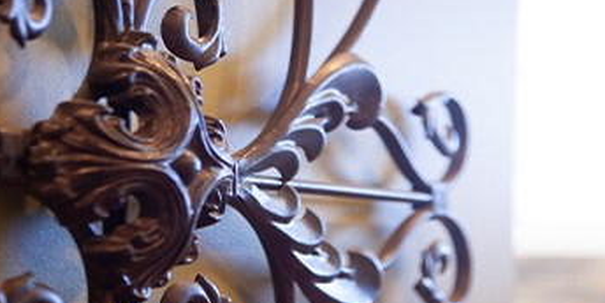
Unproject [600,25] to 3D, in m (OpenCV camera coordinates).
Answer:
(0.83, -0.35, 3.51)

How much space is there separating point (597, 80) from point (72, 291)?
3.07 m

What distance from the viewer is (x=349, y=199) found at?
804 millimetres

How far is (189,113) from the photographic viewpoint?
1.85ft

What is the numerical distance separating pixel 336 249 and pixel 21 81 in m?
0.28

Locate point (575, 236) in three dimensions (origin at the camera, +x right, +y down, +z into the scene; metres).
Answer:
(0.74, 0.23, 3.41)

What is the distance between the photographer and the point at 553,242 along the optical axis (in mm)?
3408

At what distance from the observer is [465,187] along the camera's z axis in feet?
3.07

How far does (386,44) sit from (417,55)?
0.04 meters

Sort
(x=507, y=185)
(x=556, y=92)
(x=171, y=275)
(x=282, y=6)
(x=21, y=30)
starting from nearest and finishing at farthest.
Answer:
(x=21, y=30) → (x=171, y=275) → (x=282, y=6) → (x=507, y=185) → (x=556, y=92)

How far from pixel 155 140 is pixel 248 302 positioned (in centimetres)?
19

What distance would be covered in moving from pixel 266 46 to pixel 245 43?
0.02 m

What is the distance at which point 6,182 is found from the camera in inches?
20.2

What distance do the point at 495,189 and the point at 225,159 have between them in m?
0.42

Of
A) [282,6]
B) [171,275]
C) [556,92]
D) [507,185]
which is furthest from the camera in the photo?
[556,92]

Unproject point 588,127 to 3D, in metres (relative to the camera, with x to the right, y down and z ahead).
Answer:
(0.79, -0.07, 3.47)

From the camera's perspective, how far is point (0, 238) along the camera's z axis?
538 mm

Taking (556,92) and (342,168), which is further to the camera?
(556,92)

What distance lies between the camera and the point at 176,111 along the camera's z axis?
559mm

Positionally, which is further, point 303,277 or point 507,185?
point 507,185

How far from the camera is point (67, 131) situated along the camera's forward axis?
0.52 meters

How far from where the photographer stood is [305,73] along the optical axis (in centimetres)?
73
